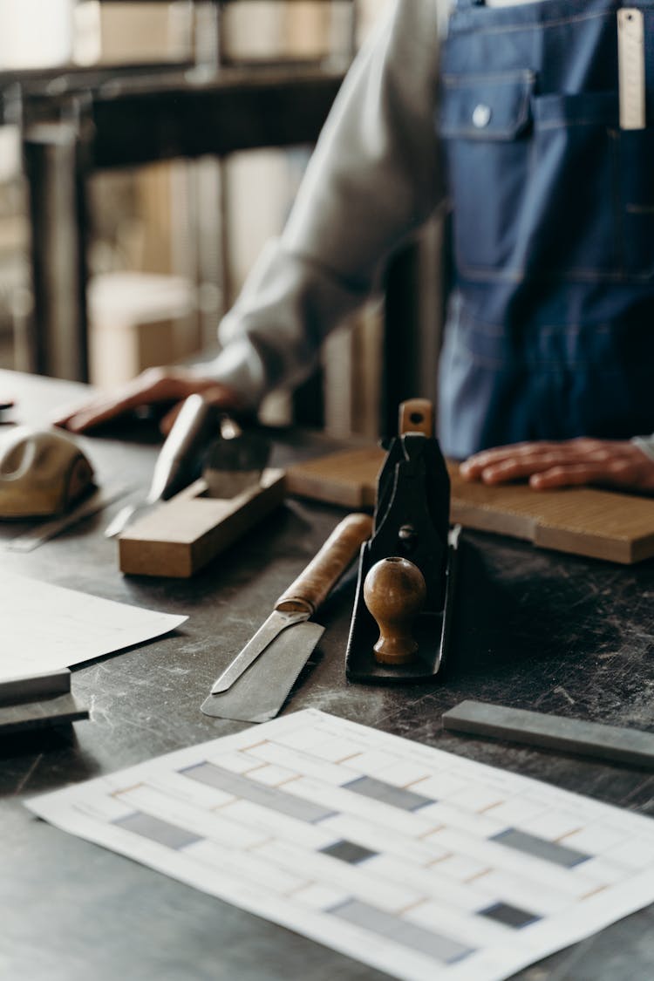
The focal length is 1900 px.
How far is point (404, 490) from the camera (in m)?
1.269
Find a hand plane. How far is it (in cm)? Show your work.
Position in the image: (406, 562)
Opposite edges: (392, 682), (424, 399)
Size in the image = sqrt((424 - 392)^2 + (682 - 399)^2) = 285 px
Physical size: about 18.8 cm
Depth = focal length * physical size / size in the image = 1900 * 18.8 / 285 = 125.3 cm
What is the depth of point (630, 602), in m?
1.308
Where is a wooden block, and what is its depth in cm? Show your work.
Position in the image: (195, 527)
Opposite edges: (119, 562), (283, 486)
Size in the image = sqrt((283 - 119)^2 + (562 - 486)^2) = 181 px
Physical size: about 13.3 cm
Depth = focal length * physical size / size in the image = 1900 * 13.3 / 181 = 139.6 cm
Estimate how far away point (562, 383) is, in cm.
175.3
